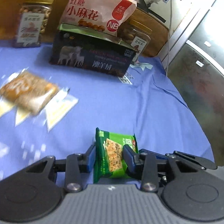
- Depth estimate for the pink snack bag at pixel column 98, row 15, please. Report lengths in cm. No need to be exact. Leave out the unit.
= 31
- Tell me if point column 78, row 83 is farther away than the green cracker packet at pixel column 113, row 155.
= yes
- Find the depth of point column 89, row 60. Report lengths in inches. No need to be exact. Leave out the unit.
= 11
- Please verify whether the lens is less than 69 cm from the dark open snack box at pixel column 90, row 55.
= yes
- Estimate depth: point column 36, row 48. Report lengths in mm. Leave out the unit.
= 290
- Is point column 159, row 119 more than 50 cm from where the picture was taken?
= no
